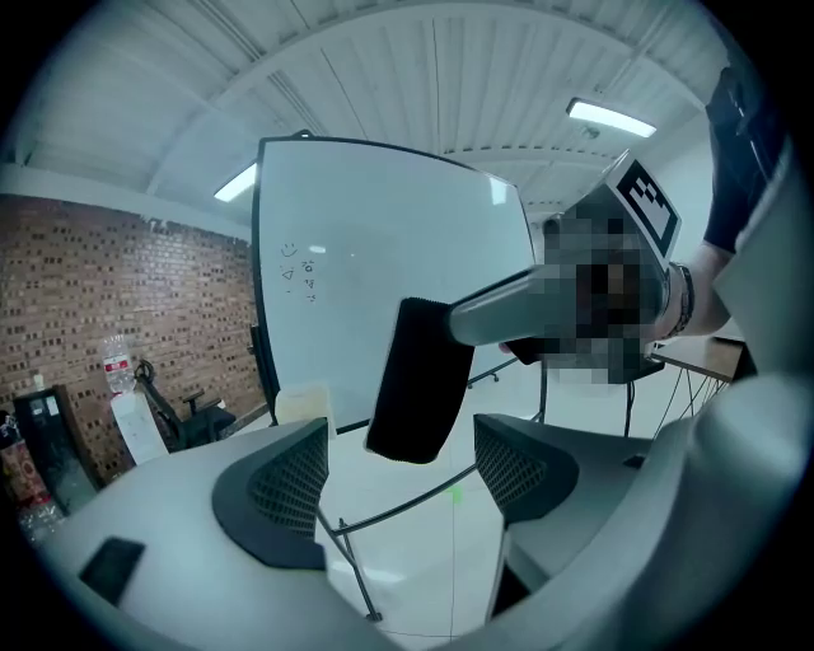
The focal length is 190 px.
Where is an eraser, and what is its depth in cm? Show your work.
Position in the image: (421, 380)
Endpoints: (382, 372), (463, 392)
Span in the image = sqrt((463 - 382)**2 + (392 - 372)**2) = 83 px
Real span ~ 5.7 cm
Distance = focal length * real span / span in the image = 190 * 5.7 / 83 = 13.0 cm
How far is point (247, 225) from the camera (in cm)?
222.0
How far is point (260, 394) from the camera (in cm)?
218.4
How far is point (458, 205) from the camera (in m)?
0.652
